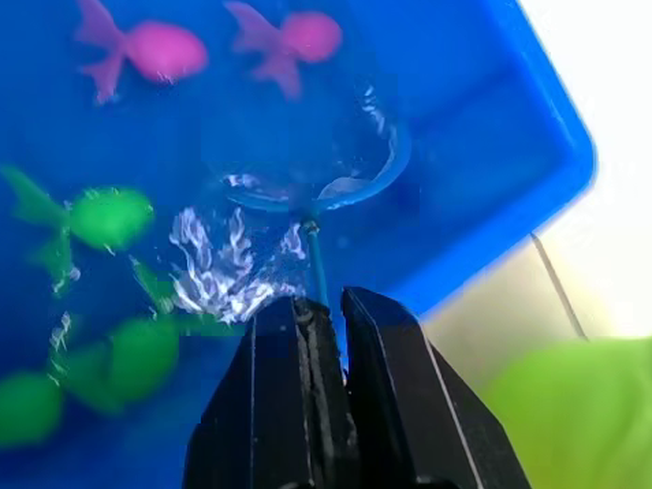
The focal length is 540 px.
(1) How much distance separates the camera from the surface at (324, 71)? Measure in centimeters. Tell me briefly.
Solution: In this image, the depth of the surface at (324, 71) is roughly 18.5 centimeters.
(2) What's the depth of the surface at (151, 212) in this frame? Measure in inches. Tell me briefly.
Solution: The z-distance from the camera to the surface at (151, 212) is 6.1 inches.
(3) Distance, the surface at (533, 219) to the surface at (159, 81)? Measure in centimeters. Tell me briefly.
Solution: From the surface at (533, 219) to the surface at (159, 81) it is 11.8 centimeters.
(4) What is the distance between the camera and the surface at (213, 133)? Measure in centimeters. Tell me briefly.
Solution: Along the camera's viewing axis, the surface at (213, 133) is 16.9 centimeters out.
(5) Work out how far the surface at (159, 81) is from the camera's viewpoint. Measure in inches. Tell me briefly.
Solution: The camera is separated from the surface at (159, 81) by 6.6 inches.
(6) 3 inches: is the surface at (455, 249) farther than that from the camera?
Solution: Yes
